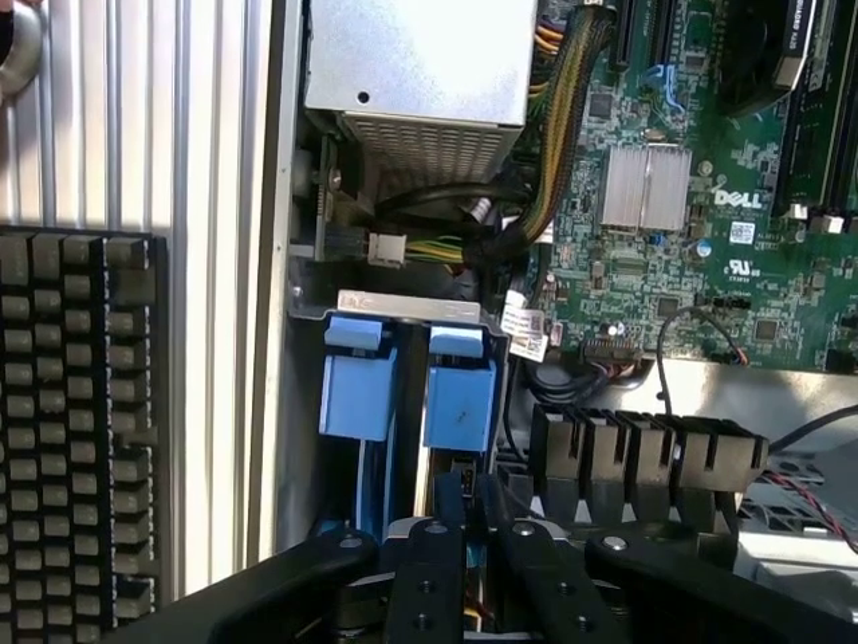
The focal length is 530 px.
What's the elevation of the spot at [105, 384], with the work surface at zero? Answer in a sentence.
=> It's 34 mm up.
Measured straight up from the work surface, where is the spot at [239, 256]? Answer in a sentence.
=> Its height is 0 mm.
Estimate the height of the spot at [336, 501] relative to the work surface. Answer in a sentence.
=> Its height is 97 mm.
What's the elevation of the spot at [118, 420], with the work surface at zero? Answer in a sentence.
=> Its height is 36 mm.
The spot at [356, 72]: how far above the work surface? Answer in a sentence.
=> It's 167 mm up.
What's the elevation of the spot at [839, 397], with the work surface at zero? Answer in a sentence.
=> It's 0 mm up.
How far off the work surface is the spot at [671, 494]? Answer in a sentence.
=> Its height is 89 mm.
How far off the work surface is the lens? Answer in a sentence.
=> It's 321 mm up.
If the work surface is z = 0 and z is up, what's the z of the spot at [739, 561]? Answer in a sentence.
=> It's 95 mm up.
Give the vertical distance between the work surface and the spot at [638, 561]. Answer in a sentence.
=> Its height is 230 mm.
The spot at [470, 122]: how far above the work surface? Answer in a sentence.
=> It's 165 mm up.
